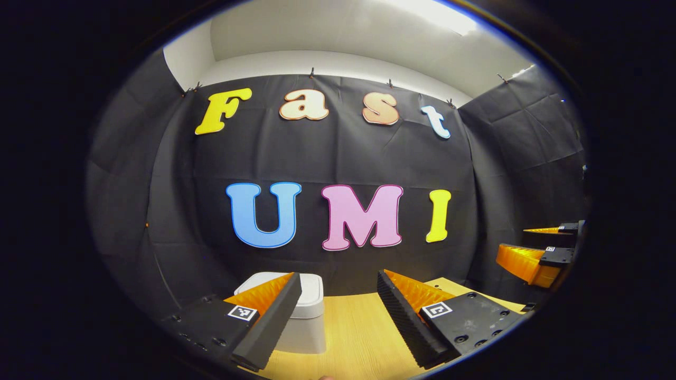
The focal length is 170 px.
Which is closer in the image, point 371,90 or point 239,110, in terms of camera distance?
point 239,110

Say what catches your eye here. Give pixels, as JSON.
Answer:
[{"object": "wooden desktop", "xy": [359, 337]}]

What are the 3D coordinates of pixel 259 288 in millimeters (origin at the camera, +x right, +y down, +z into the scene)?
(-63, 84, 105)

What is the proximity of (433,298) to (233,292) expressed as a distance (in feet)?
3.173

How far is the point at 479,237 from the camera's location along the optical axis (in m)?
0.755

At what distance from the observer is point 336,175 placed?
0.700 metres

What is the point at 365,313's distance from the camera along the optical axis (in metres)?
0.556

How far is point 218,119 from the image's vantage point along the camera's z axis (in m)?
0.615

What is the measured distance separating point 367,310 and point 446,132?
115.7 centimetres

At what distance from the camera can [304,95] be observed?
70.7 centimetres

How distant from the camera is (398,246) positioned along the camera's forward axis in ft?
2.413

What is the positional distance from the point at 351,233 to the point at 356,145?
0.434m

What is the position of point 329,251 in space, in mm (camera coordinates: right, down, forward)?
(-41, 273, 697)

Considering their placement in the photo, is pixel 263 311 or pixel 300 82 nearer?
pixel 263 311

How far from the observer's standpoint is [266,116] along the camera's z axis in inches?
26.10

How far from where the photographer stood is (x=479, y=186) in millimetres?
758

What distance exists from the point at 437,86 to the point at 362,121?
914 mm
